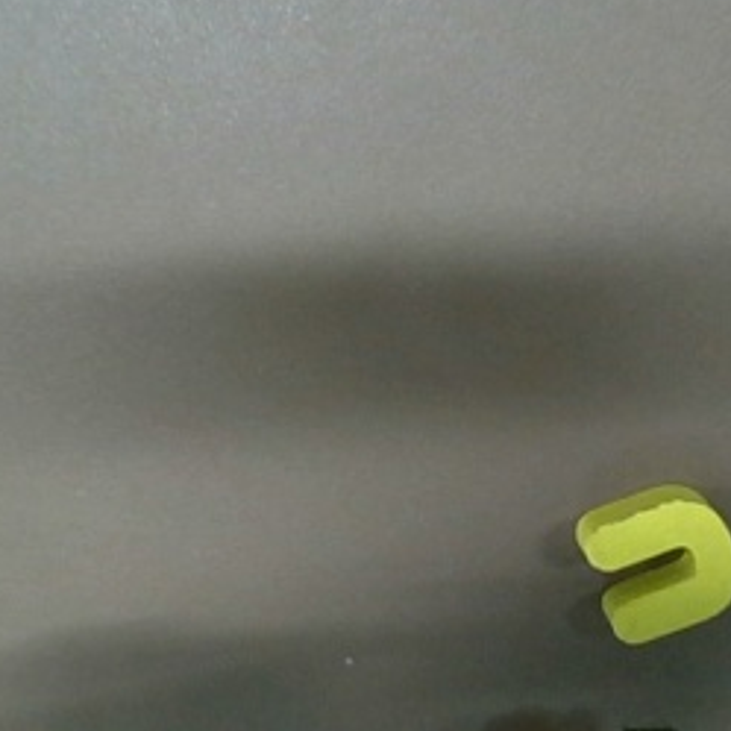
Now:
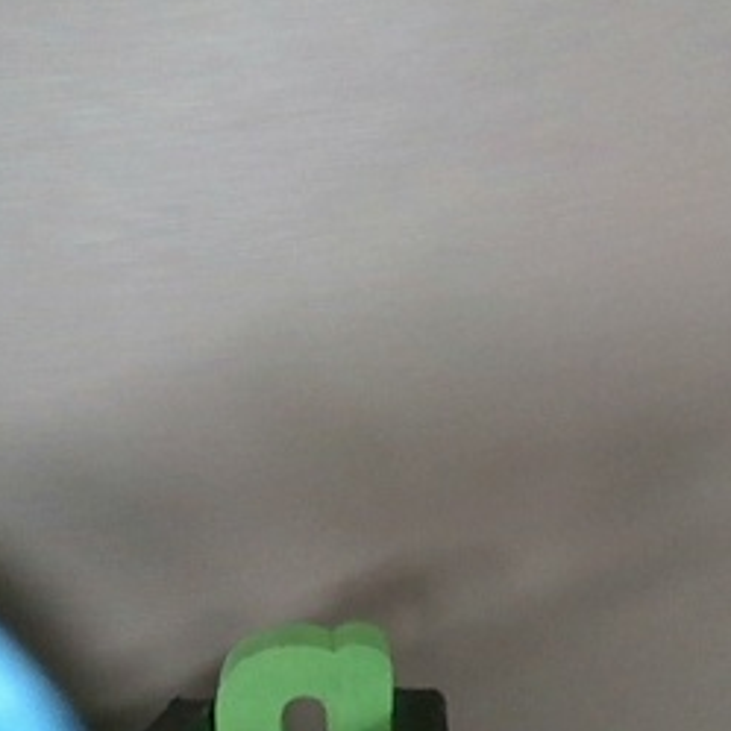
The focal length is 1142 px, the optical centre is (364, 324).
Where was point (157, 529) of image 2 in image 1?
out of view
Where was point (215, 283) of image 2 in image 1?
out of view
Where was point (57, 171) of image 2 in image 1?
out of view
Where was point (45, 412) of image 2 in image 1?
out of view
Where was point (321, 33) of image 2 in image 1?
out of view
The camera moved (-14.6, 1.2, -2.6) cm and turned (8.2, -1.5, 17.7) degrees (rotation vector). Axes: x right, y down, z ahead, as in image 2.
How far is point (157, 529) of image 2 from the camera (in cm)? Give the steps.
Same point in image 1: out of view, so can't triangulate
Depth by eye ≈ 20.8 cm
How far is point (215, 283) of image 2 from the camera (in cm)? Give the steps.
Same point in image 1: out of view, so can't triangulate
Depth by eye ≈ 20.6 cm
